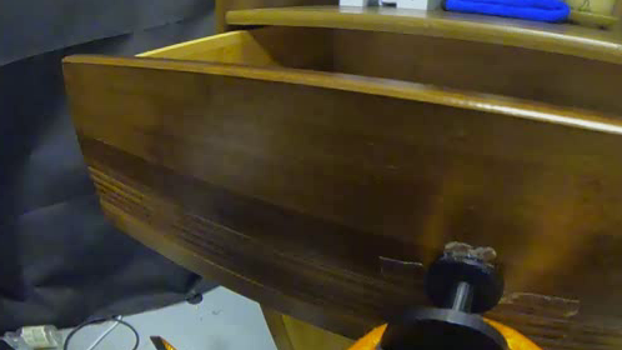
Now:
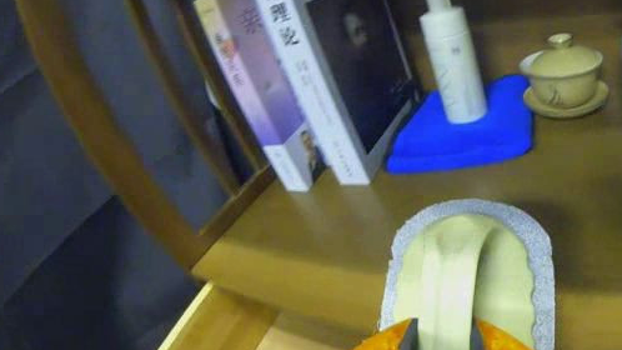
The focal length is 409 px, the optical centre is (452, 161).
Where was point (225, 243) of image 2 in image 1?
[275, 9]
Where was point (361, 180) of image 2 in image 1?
[420, 5]
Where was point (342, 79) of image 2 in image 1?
out of view
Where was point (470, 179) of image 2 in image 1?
[513, 23]
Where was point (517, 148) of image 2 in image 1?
[558, 14]
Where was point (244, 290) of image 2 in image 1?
[291, 17]
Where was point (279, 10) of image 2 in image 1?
out of view
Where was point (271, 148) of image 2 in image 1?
out of view
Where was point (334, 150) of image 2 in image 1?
out of view
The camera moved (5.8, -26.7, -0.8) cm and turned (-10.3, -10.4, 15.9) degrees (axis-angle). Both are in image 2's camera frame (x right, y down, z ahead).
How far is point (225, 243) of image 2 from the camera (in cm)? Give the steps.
Same point in image 1: (275, 9)
Lens distortion: too large to triangulate
Depth by eye ≈ 34.5 cm
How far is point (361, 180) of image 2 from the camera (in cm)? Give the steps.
Same point in image 1: (420, 5)
Lens distortion: too large to triangulate
Depth by eye ≈ 37.7 cm
